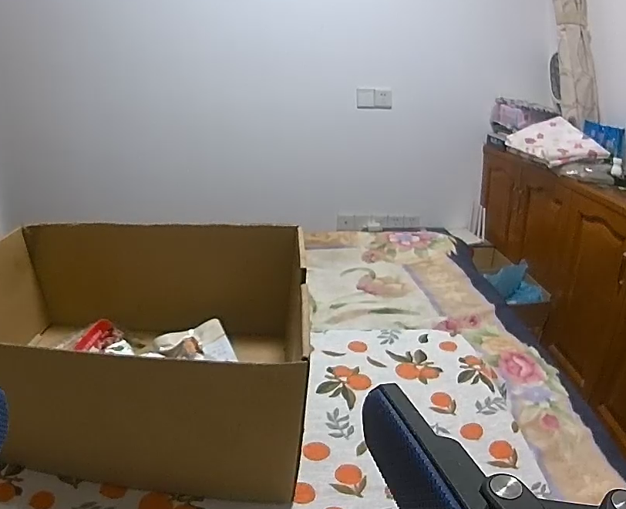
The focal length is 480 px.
nearer item, the point at column 395, row 76 vs the point at column 251, row 295	the point at column 251, row 295
deeper object, the point at column 374, row 364 vs the point at column 210, row 70	the point at column 210, row 70
lens-to-point at column 333, row 50 distance	2.05 meters
the point at column 80, row 82 distance from lens	1.94 meters
point-to-point distance the point at column 361, row 275–the point at column 395, row 76	1.20 meters
